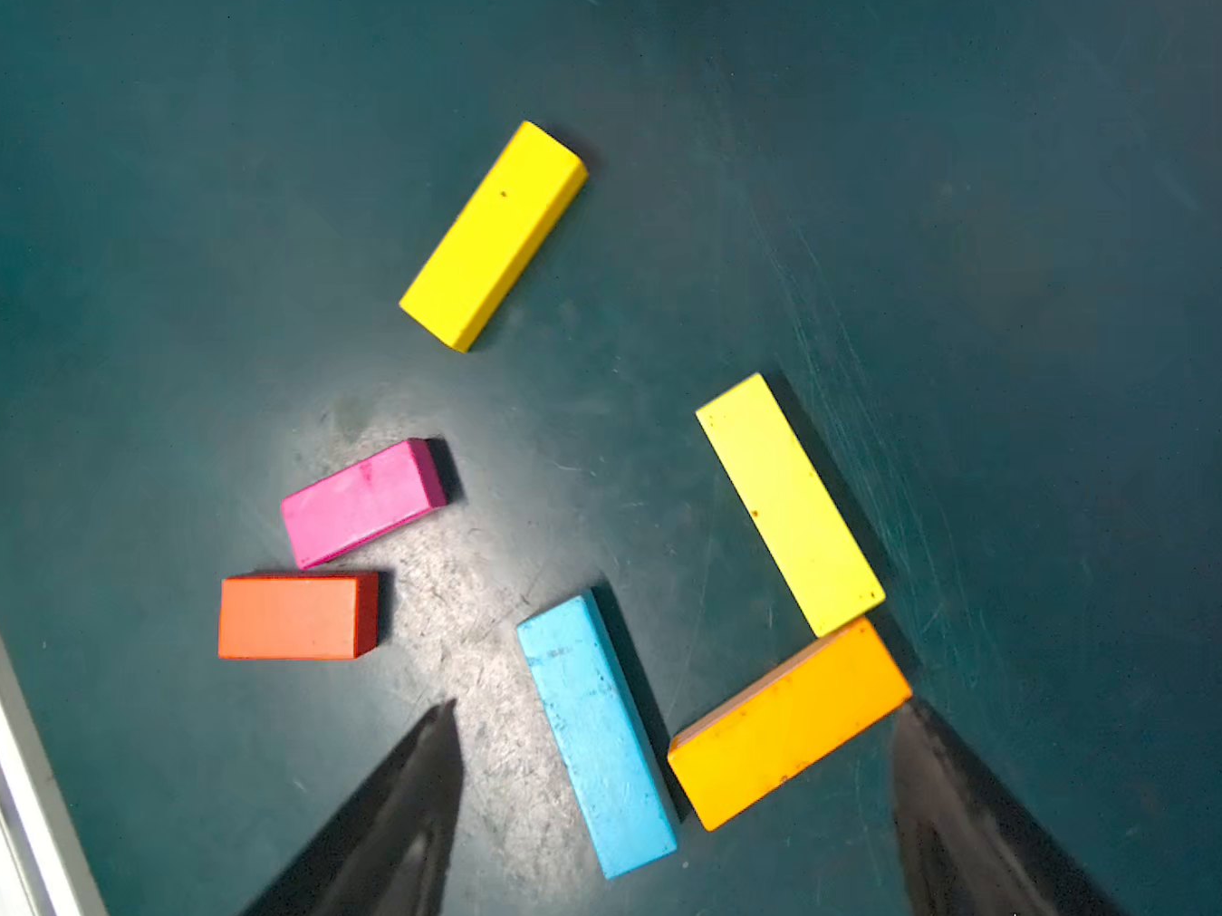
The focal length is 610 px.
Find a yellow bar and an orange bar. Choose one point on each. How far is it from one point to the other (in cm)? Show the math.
Yellow bar: pixel (532, 182), depth ≈ 25.7 cm
Orange bar: pixel (309, 617), depth ≈ 24.8 cm
Offset across the image ≈ 19.0 cm
Depth offset = 25.7 - 24.8 = 0.9 cm
Distance = √(offset across the image² + depth offset²) = √(19.0² + 0.9²) = 19.0 cm
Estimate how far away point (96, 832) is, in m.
0.261
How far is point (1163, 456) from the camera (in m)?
0.227
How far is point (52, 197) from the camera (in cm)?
30.4
